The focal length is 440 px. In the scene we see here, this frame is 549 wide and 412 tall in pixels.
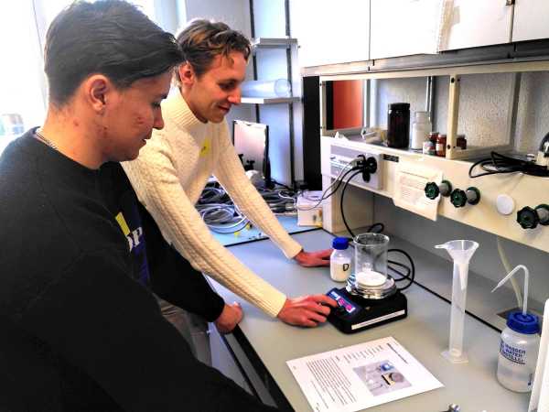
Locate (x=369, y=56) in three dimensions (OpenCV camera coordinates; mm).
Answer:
(270, -427, 1256)

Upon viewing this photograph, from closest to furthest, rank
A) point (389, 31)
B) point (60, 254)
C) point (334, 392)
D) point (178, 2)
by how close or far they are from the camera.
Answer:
point (60, 254), point (334, 392), point (389, 31), point (178, 2)

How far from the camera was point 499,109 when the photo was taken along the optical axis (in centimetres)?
126

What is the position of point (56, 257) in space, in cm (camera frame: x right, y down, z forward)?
(-30, 7, 61)

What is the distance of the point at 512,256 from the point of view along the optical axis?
50.3 inches

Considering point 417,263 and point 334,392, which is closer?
point 334,392

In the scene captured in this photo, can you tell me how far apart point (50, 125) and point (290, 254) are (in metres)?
0.97

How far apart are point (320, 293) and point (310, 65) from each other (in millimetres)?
786

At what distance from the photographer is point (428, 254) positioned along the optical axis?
1.58 m

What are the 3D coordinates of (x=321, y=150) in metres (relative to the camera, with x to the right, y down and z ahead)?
(0.19, -0.22, 1.73)

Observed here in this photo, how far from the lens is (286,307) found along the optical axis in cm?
117

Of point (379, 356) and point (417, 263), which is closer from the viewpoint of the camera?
point (379, 356)

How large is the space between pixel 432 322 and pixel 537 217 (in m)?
0.38

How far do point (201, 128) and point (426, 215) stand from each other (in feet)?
2.41

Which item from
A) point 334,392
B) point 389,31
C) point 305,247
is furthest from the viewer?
point 305,247

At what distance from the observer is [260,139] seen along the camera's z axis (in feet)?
8.13

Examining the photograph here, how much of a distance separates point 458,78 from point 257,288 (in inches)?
29.0

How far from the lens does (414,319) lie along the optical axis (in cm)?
117

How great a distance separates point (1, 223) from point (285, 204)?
165cm

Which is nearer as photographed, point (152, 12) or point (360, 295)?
point (360, 295)

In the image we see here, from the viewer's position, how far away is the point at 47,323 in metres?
0.63

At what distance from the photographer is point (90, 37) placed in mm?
678

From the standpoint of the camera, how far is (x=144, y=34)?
71cm
